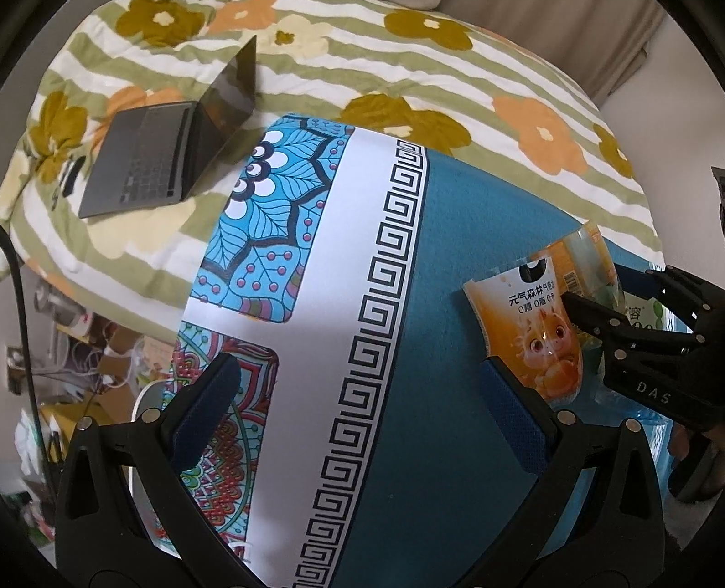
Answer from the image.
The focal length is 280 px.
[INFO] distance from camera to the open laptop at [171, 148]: 0.373 meters
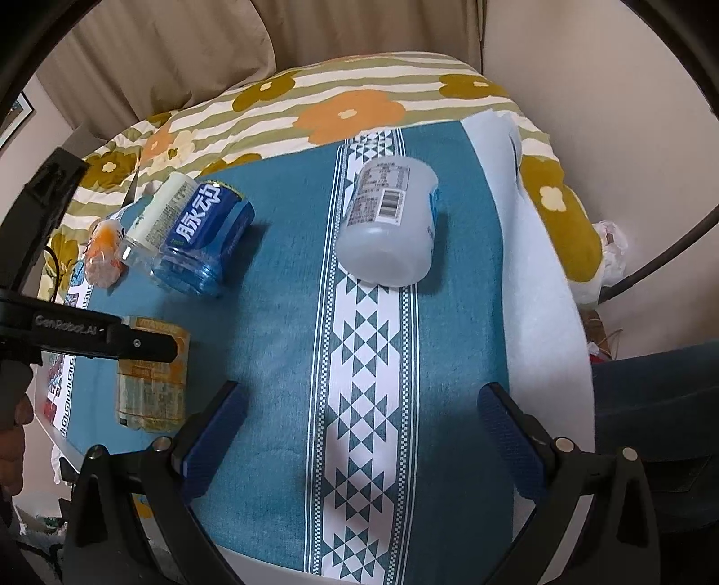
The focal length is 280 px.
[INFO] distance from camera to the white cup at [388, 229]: 0.144 meters
